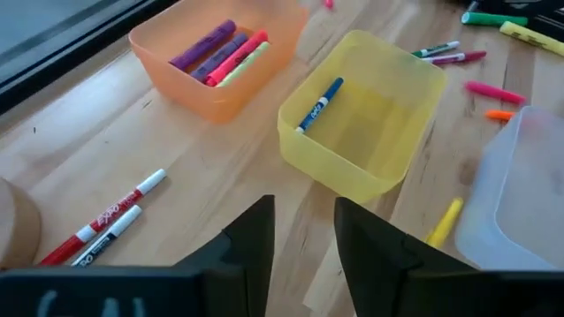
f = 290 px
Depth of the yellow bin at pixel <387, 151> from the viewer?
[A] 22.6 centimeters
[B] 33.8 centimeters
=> [B]
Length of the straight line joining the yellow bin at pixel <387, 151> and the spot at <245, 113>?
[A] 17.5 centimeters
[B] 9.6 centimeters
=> [A]
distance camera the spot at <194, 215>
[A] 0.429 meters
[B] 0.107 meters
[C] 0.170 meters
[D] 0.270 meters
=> [D]
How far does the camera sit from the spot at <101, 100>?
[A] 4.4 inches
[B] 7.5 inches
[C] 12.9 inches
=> [C]
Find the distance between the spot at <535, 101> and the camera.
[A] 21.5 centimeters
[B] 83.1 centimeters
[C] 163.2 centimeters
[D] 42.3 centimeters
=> [D]
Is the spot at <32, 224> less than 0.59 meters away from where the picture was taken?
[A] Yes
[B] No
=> [A]
